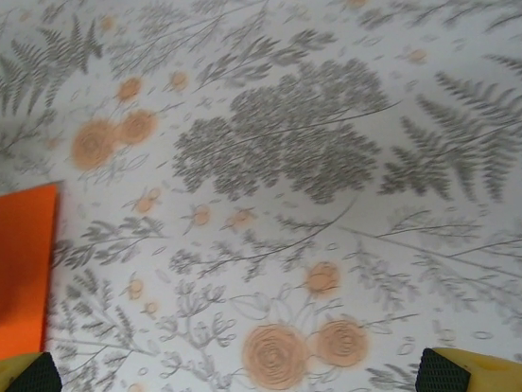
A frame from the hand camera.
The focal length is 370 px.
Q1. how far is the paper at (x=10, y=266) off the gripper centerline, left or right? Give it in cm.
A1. left: 18.3 cm

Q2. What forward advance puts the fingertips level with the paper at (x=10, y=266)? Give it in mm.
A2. 189 mm

